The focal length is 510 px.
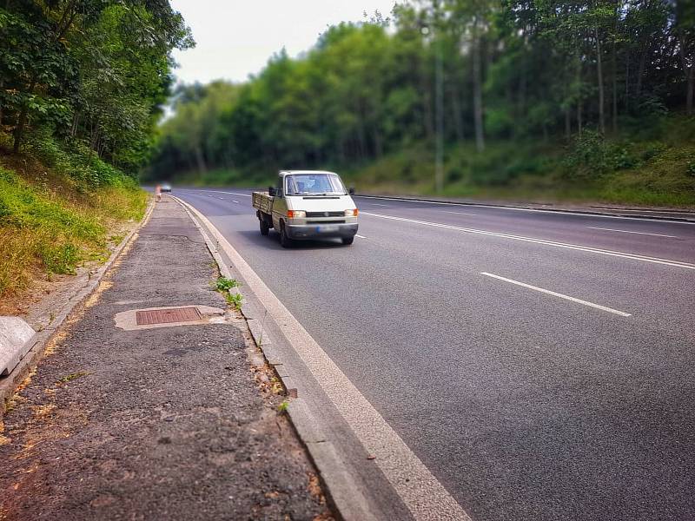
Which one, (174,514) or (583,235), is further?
(583,235)

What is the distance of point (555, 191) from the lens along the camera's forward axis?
2850 cm

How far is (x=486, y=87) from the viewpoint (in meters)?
46.5

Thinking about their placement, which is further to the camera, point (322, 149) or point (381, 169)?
point (322, 149)

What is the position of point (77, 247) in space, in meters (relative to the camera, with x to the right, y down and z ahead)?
(-5.48, -0.26, 10.46)

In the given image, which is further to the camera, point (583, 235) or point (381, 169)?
point (381, 169)

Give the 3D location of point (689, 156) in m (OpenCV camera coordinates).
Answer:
(13.57, -4.12, 20.44)

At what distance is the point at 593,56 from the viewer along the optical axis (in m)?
21.3

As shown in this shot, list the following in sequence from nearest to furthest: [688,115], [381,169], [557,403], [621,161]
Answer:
[557,403] < [688,115] < [621,161] < [381,169]

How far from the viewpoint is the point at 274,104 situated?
240 feet

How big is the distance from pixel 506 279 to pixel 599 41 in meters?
12.8

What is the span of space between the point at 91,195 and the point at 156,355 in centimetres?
1599

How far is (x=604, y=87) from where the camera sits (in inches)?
901

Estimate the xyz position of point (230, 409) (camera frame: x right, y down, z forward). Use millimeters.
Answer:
(-879, 1121, 3873)

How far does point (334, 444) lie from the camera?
11.3ft

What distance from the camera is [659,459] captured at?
3.22m

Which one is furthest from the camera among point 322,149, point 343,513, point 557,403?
point 322,149

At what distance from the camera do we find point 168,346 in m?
5.35

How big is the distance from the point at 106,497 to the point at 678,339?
213 inches

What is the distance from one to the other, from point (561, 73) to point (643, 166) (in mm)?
12548

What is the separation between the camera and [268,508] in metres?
2.75

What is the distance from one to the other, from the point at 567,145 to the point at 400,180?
23.3 meters

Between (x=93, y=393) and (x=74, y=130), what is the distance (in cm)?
2213
